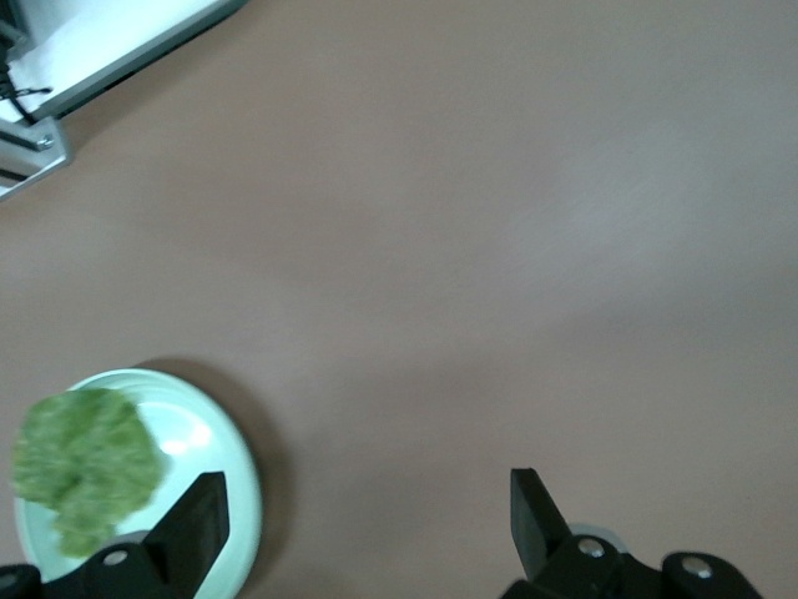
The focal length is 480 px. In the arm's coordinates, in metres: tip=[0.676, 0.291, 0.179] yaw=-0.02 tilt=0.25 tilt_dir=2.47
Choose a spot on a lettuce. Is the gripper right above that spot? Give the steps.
Lettuce: at (87, 461)
Spot straight below the gripper: (435, 394)
Gap right in the image ≈ -0.264 m
Gap up in the image ≈ -0.051 m
Image right, in the arm's axes = (cos(yaw), sin(yaw)) = (cos(-0.02), sin(-0.02)) = (1.000, -0.020)
Image up, in the arm's axes = (-sin(yaw), cos(yaw)) = (0.020, 1.000)
Move = gap right · image right + gap up · image up = -0.264 · (1.000, -0.020) + (-0.051) · (0.020, 1.000) = (-0.265, -0.046) m
Goal = tip + move = (0.676, 0.291) + (-0.265, -0.046) = (0.411, 0.245) m
Distance to move = √((-0.265)² + (-0.046)²) = 0.269 m
Lined up (within 0.02 m)? 0.269 ≥ 0.02, so no
